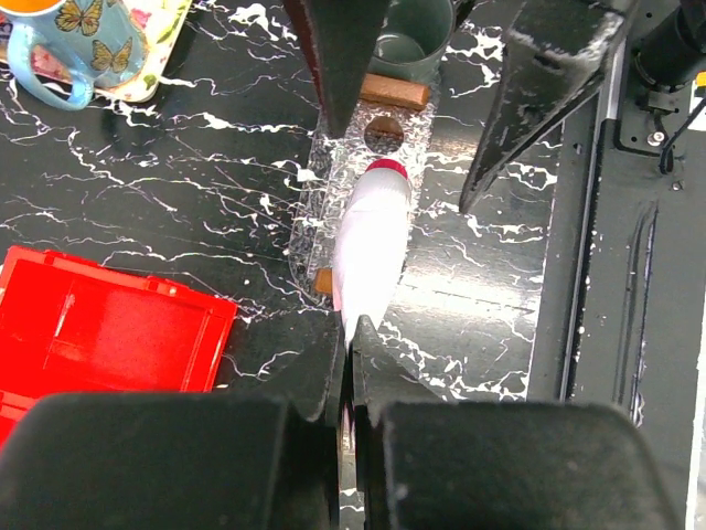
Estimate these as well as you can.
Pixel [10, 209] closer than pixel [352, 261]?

Nope

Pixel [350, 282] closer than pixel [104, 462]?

Nope

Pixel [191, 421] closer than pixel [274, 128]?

Yep

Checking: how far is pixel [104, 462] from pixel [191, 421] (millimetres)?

Roughly 9 mm

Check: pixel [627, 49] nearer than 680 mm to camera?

Yep

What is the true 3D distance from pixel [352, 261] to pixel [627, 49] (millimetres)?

Roughly 465 mm

